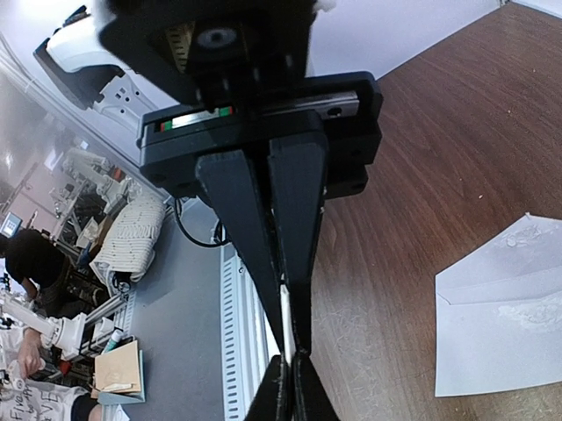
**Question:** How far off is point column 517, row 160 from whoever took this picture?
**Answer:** Roughly 0.288 m.

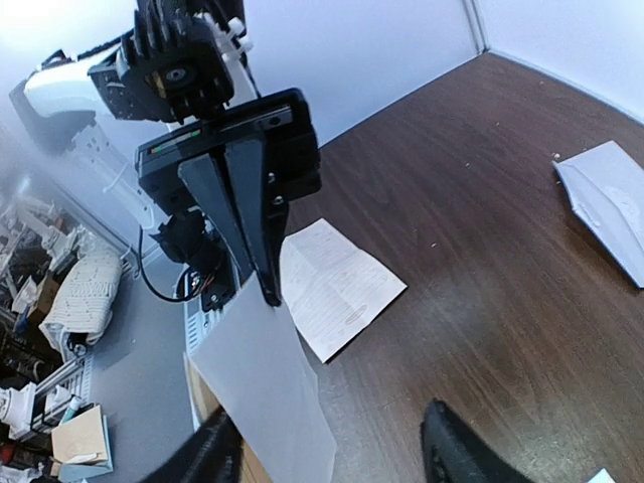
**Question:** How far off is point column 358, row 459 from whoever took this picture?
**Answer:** Roughly 0.309 m.

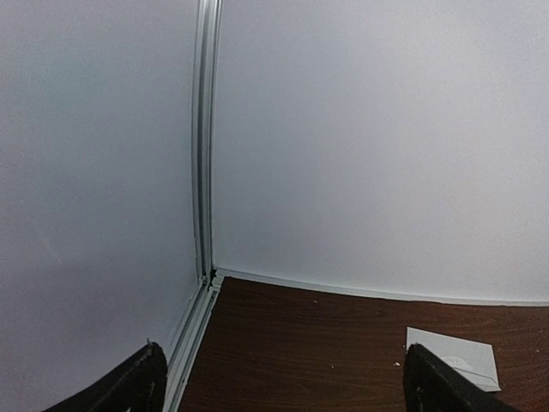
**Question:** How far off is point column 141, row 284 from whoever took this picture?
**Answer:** Roughly 0.354 m.

